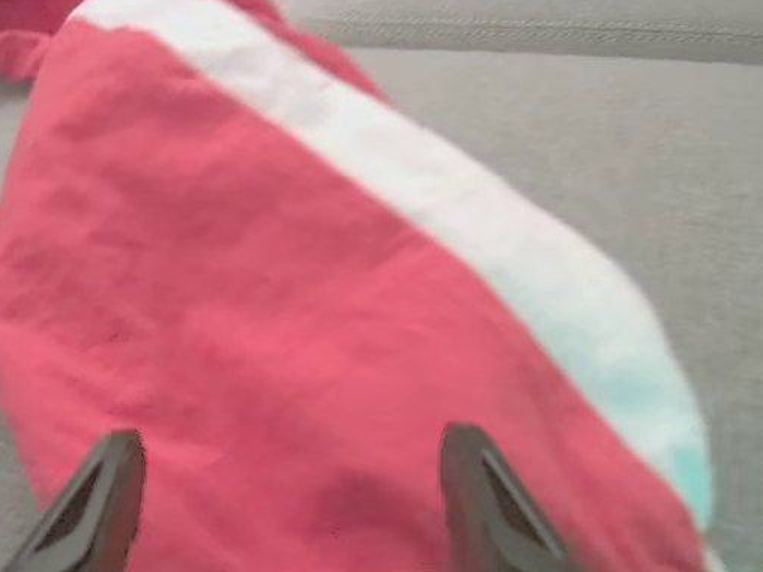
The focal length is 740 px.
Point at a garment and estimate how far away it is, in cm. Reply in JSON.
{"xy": [275, 292], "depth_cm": 13.8}
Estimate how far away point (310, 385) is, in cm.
12.5
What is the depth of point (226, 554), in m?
0.119
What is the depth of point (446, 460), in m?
0.099
